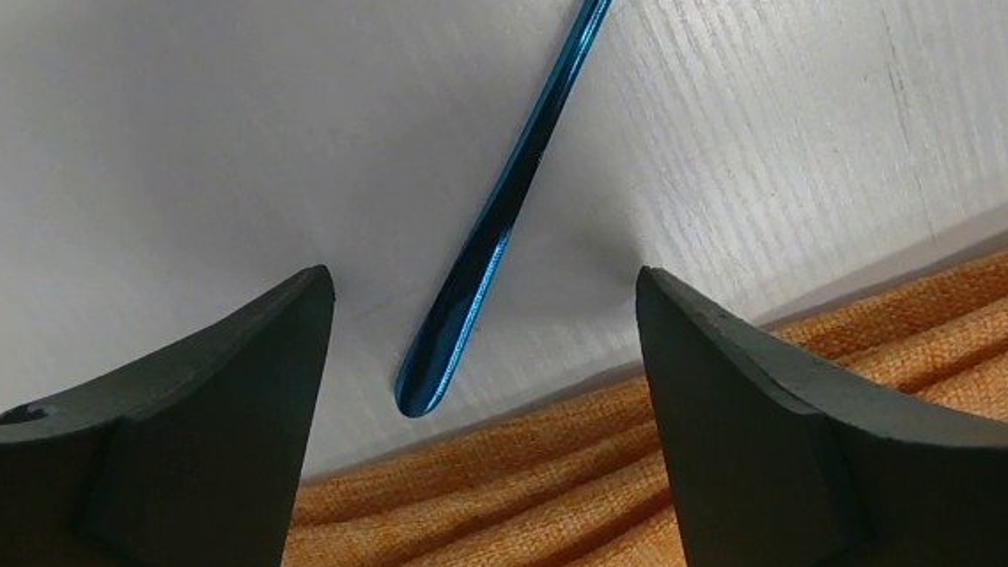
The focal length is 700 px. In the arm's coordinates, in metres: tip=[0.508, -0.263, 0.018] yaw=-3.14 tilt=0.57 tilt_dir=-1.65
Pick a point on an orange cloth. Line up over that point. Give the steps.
Orange cloth: at (530, 514)
Spot straight below the gripper: (482, 279)
Gap right in the picture ≈ 0.010 m
Gap up in the picture ≈ -0.052 m
Picture right, in the arm's axes = (cos(yaw), sin(yaw)) = (cos(-3.14), sin(-3.14)) = (-1.000, -0.002)
Picture up, in the arm's axes = (-sin(yaw), cos(yaw)) = (0.002, -1.000)
Move = gap right · picture right + gap up · picture up = 0.010 · (-1.000, -0.002) + (-0.052) · (0.002, -1.000) = (-0.010, 0.052) m
New position = tip + move = (0.508, -0.263) + (-0.010, 0.052) = (0.498, -0.211) m
Length of the move = √((-0.010)² + 0.052²) = 0.053 m
Lined up already (within 0.02 m)? 0.053 ≥ 0.02, so no
